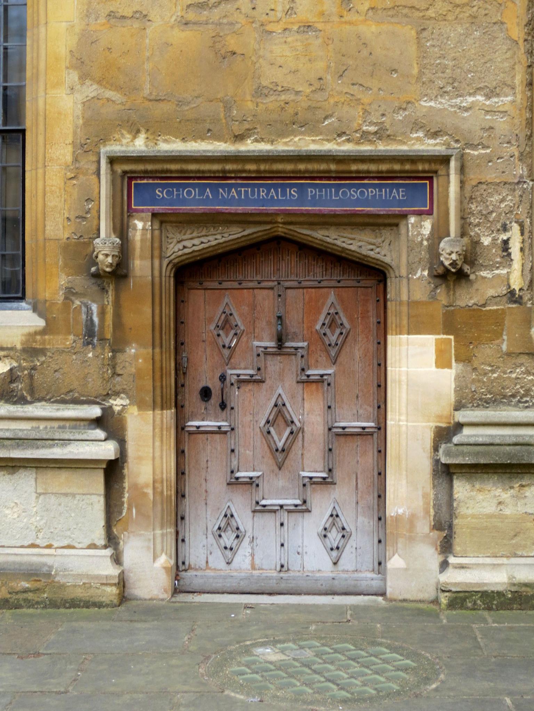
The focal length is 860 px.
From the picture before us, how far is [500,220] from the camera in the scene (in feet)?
19.7

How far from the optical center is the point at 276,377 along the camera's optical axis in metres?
6.34

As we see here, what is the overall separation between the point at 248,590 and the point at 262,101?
11.5 ft

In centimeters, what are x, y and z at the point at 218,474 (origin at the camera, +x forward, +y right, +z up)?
(637, -36, -88)

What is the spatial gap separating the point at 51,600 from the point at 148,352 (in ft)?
6.05

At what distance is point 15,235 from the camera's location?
6414mm

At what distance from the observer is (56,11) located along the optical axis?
20.0ft

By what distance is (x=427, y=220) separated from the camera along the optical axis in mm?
6023

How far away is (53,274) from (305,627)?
298 centimetres

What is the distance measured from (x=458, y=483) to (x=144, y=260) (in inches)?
106

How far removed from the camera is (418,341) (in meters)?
6.03

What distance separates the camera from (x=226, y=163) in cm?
600

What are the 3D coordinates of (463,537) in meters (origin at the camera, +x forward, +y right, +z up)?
(5.93, 1.36, -1.26)

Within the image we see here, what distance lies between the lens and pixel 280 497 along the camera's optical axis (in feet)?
20.9

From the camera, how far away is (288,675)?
15.6 ft

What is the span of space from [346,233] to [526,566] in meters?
2.63

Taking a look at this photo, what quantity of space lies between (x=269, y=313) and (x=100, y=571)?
7.18 ft

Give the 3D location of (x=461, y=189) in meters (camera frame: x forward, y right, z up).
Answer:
(5.98, 1.35, 1.16)
